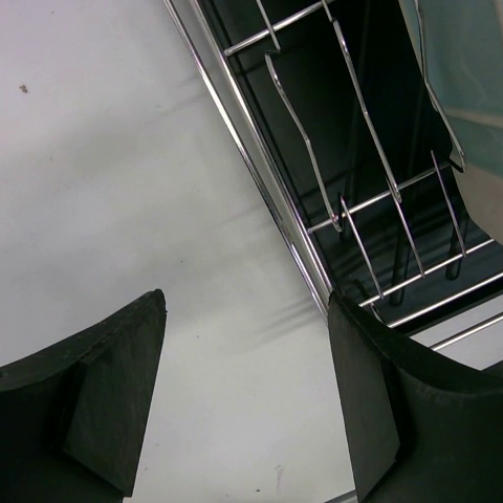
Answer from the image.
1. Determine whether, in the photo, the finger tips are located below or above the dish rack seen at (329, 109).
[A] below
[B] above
A
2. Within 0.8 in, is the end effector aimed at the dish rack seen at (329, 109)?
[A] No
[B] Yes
A
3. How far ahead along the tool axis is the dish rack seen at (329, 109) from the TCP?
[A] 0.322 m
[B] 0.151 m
B
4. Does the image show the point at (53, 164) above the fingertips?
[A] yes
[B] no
A
